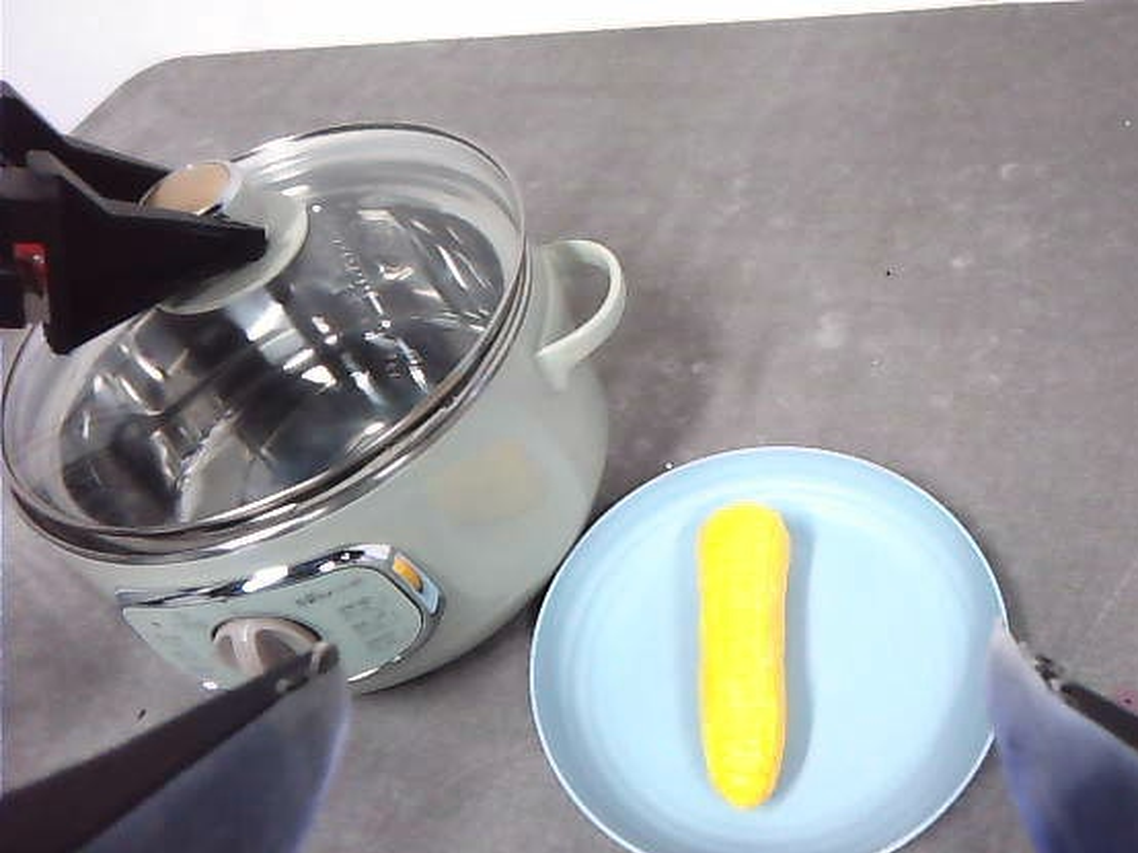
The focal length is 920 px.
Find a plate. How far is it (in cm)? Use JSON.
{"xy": [904, 597], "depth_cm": 40.9}
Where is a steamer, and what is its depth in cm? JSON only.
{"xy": [494, 494], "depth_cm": 38.0}
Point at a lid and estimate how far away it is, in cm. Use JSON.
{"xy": [329, 309], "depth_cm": 49.3}
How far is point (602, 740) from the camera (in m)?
0.394
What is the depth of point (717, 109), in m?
0.681
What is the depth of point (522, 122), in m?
0.727
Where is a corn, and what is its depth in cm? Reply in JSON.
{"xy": [744, 648], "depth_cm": 37.1}
